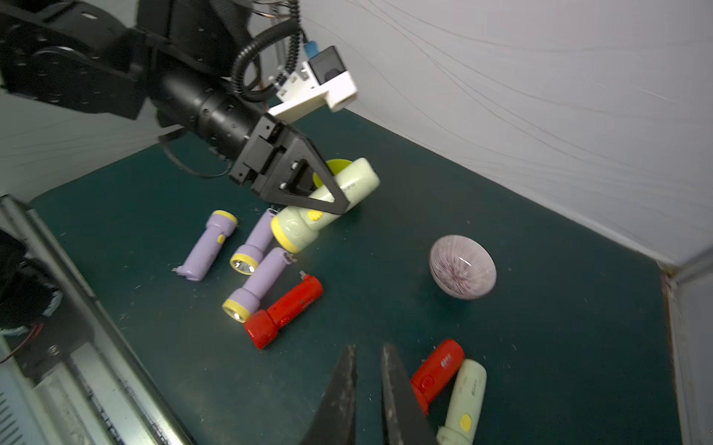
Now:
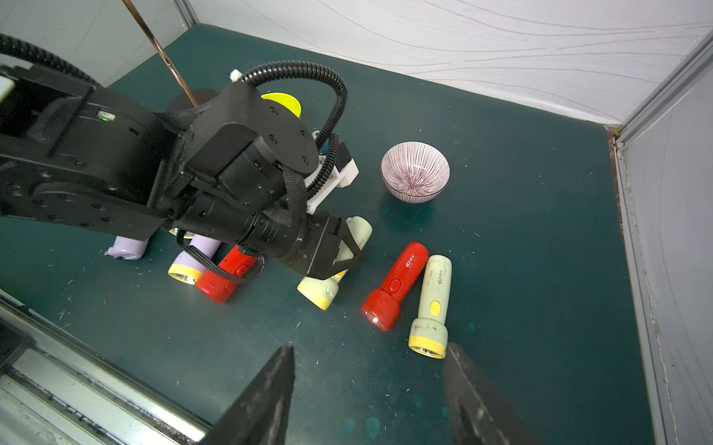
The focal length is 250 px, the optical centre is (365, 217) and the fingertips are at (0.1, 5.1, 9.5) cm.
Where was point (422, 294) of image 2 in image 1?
[452, 400]
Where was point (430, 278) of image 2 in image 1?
[463, 385]
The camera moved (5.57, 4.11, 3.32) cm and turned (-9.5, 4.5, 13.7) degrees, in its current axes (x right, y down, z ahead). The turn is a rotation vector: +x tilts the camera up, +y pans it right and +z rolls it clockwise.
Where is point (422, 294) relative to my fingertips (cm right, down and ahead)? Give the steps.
Same point in image 1: (452, 400)
Lens distortion: small
With the camera's turn undone = (452, 400) rotated by (9.5, -4.5, -13.7) degrees = (455, 319)
Shift in x = 455 − 422 = 33 px
Pixels from centre = 455 − 365 = 90 px
Depth = (focal length × move right − pixels from centre × move ahead) / shift = (250 × 5.57 − 90 × 3.32) / 33 = (1392.5 − 298.8) / 33 = 1093.7 / 33 = 33.1 cm
Right of the camera ≈ 7.6 cm
Down from the camera ≈ 9.5 cm
From the fingertips = (right, down, depth) − fingertips = (7.6, 9.5, 33.1) − (0.1, 5.1, 9.5) = (7.5, 4.4, 23.6) cm
Between the fingers? no
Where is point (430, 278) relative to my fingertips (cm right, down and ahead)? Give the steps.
Same point in image 1: (463, 385)
Lens distortion: small
With the camera's turn undone = (463, 385) rotated by (9.5, -4.5, -13.7) degrees = (462, 305)
Shift in x = 462 − 430 = 32 px
Pixels from centre = 462 − 365 = 97 px
Depth = (focal length × move right − pixels from centre × move ahead) / shift = (250 × 5.57 − 97 × 3.32) / 32 = (1392.5 − 322.04) / 32 = 1070.46 / 32 = 33.5 cm
Right of the camera ≈ 8.7 cm
Down from the camera ≈ 7.6 cm
From the fingertips = (right, down, depth) − fingertips = (8.7, 7.6, 33.5) − (0.1, 5.1, 9.5) = (8.6, 2.5, 24.0) cm
Between the fingers? no
